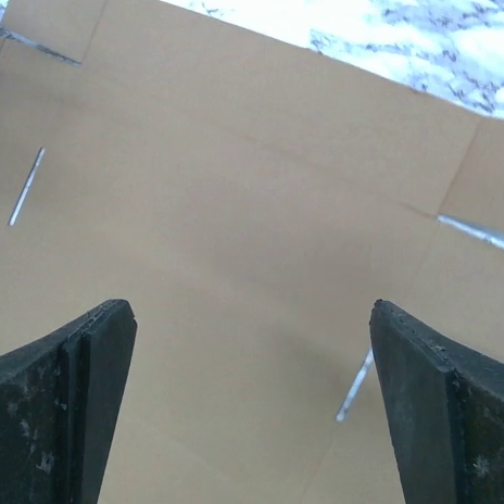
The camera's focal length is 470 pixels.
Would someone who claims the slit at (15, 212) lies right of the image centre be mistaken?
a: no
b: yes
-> b
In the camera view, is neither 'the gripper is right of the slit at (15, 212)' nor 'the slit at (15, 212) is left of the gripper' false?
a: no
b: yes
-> b
